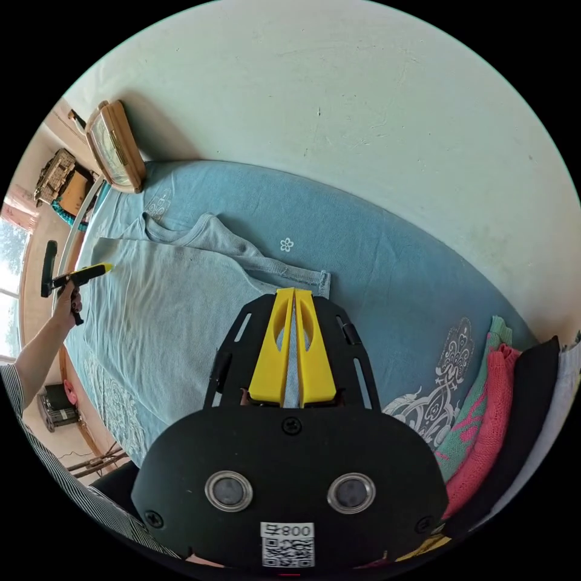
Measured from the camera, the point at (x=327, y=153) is 309 mm away.
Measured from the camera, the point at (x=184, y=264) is 392 mm away.
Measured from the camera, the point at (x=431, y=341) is 327 mm away.
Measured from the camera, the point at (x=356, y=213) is 377 mm away.
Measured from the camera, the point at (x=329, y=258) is 370 mm away.
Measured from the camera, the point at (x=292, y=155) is 363 mm away.
